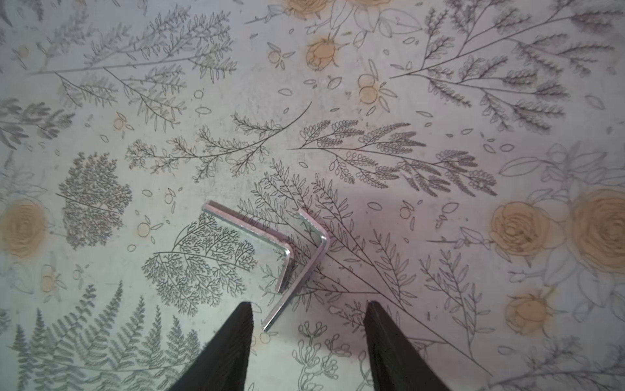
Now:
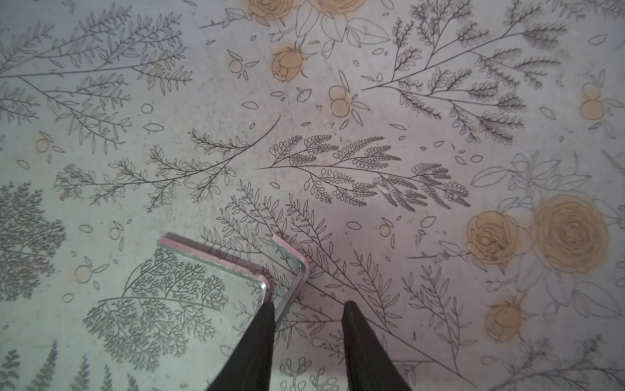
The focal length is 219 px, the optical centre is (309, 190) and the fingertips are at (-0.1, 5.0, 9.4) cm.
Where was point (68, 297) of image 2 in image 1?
[132, 247]
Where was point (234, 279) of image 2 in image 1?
[263, 245]
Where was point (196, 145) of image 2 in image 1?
[237, 126]
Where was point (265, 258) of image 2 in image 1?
[290, 229]
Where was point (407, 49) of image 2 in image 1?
[439, 37]
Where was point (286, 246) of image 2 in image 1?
[310, 220]
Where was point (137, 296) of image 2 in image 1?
[183, 252]
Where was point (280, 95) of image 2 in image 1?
[312, 83]
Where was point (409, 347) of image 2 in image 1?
[423, 327]
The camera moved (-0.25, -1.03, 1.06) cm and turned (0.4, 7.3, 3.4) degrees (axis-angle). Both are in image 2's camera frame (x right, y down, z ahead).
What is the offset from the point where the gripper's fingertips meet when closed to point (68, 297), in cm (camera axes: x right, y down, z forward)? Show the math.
Match in image 1: (132, 247)
Lens distortion: small, but non-square pixels can throw off triangulation
Estimated depth: about 11.7 cm
Right of the camera: about -12.9 cm
Down from the camera: about 5.3 cm
From the fingertips = (right, down, depth) - fingertips = (-12.9, 5.3, 11.7) - (-0.1, 5.0, 9.4) = (-12.8, 0.3, 2.3) cm
Between the fingers? no
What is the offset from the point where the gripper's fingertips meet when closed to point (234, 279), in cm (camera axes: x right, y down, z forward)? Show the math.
Match in image 1: (263, 245)
Lens distortion: small
Corrected for the turn = (263, 245) rotated by (-0.4, -7.3, -3.4) degrees = (236, 252)
Parallax in y = 252 - 279 = -27 px
Pixels from centre = 252 - 190 = 62 px
Depth = (focal length * move down - pixels from centre * move ahead) / parallax = (219 * (-1.03) - 62 * 1.06) / (-27) = (-225.57 - 65.72) / (-27) = -291.29 / (-27) = 10.8 cm
Right of the camera: about -3.7 cm
Down from the camera: about 4.1 cm
From the fingertips = (right, down, depth) - fingertips = (-3.7, 4.1, 10.8) - (-0.1, 5.0, 9.4) = (-3.6, -0.9, 1.4) cm
Between the fingers? no
